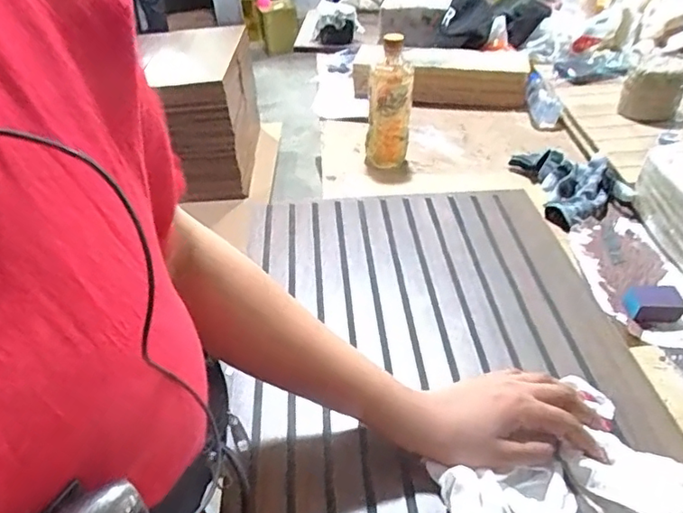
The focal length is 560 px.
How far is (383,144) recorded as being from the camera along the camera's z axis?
950mm

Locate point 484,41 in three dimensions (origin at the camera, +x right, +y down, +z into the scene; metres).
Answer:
(0.321, -0.484, 1.272)

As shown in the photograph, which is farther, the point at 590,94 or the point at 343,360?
the point at 590,94

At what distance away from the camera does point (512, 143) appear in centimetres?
107.4

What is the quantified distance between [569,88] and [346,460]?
93.5 centimetres

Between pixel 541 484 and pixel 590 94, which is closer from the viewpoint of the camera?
pixel 541 484

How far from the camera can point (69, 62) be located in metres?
0.194

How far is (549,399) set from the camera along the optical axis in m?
0.472

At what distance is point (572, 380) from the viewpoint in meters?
0.524

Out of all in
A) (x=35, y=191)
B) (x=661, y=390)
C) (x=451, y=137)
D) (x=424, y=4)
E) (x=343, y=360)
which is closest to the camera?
(x=35, y=191)

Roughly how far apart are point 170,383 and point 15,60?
0.407 feet

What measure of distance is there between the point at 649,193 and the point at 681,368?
0.930 ft

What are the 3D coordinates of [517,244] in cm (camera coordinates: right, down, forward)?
(23.1, -1.6, 74.5)

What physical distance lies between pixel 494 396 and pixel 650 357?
26.5cm

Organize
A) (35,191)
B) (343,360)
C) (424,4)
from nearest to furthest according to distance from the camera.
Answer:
1. (35,191)
2. (343,360)
3. (424,4)

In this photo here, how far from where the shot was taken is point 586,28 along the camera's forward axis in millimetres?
1168

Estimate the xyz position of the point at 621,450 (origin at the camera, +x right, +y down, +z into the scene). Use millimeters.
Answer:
(233, 161, 475)

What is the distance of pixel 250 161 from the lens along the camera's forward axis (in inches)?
109.45

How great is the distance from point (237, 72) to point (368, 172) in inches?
77.42

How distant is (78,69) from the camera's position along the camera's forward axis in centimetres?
19.7

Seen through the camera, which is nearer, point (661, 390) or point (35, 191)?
point (35, 191)

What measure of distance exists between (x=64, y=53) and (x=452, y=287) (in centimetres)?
54.9

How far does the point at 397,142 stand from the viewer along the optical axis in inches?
37.32
